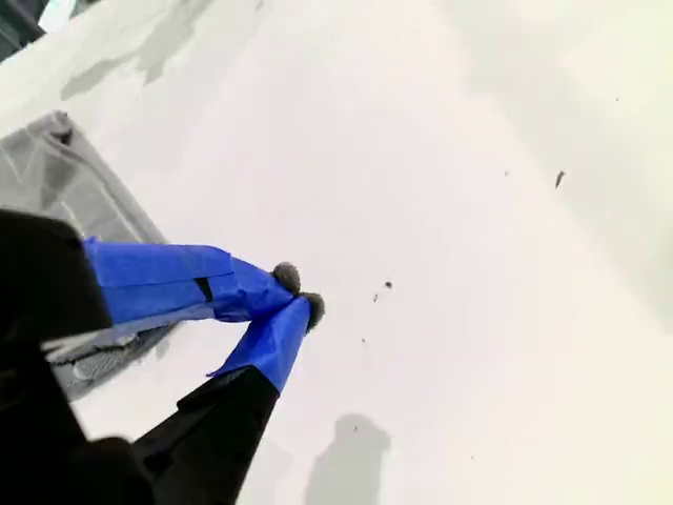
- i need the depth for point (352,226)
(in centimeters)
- 23.4 centimeters
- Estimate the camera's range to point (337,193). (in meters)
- 0.248 meters
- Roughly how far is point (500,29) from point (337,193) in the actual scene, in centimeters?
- 12.5 centimeters
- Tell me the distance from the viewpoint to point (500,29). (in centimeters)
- 25.7 centimeters
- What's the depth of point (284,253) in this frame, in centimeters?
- 24.3 centimeters
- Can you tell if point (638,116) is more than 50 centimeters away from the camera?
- no
